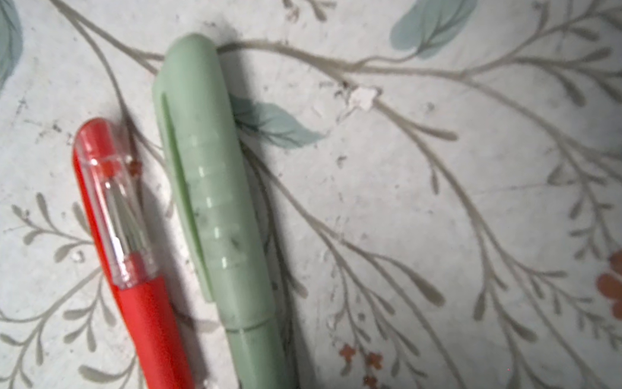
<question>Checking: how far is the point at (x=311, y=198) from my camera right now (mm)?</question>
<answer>The camera is 91 mm from the point at (x=311, y=198).</answer>
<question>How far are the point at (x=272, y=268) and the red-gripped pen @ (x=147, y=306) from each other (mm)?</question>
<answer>My estimate is 30 mm.</answer>
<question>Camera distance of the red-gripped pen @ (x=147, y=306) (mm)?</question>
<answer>Close to 90 mm.</answer>
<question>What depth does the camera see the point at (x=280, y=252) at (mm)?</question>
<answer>Close to 93 mm.</answer>
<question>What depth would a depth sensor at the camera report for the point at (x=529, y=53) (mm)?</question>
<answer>About 83 mm from the camera.</answer>
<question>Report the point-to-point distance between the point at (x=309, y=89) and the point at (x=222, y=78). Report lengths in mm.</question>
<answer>Around 19 mm.</answer>
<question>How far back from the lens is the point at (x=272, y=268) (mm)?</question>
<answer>I'd estimate 94 mm.</answer>
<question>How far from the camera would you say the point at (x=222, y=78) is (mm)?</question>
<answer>That's 88 mm.</answer>
